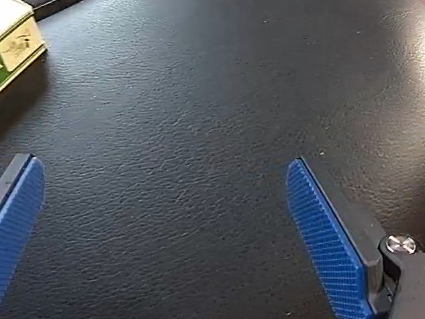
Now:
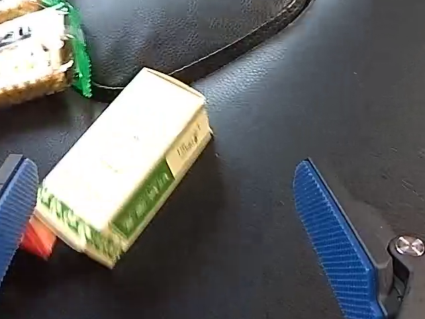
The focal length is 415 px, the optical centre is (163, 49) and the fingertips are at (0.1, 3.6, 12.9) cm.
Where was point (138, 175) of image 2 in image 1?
out of view
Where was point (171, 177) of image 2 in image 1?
[5, 70]
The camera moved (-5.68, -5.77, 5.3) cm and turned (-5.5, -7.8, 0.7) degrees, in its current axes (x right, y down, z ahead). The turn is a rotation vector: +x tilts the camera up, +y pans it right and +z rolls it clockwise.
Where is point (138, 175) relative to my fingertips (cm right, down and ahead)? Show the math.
Match in image 1: out of view, so can't triangulate
Depth ~ 13.7 cm
Right of the camera ~ -0.9 cm
Down from the camera ~ 4.3 cm
From the fingertips = (right, down, depth) - fingertips = (-0.9, 4.3, 13.7) - (0.1, 3.6, 12.9) = (-1.0, 0.7, 0.8) cm
Would the fingertips close on that exact spot? maybe
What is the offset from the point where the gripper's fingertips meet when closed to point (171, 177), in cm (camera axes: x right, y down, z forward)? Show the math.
Match in image 1: (5, 70)
Lens distortion: small
Corrected for the turn = (5, 70) rotated by (5.5, 7.8, -0.7) degrees = (67, 32)
Parallax in y = 32 - 177 = -145 px
Pixels from centre = 32 - 49 = -17 px
Depth = (focal length * move down - pixels from centre * move ahead) / parallax = (415 * (-5.77) - (-17) * 5.3) / (-145) = (-2394.55 - (-90.1)) / (-145) = -2304.45 / (-145) = 15.9 cm
Right of the camera ~ 0.3 cm
Down from the camera ~ 5.1 cm
From the fingertips = (right, down, depth) - fingertips = (0.3, 5.1, 15.9) - (0.1, 3.6, 12.9) = (0.2, 1.5, 3.0) cm
Would the fingertips close on that exact spot? no
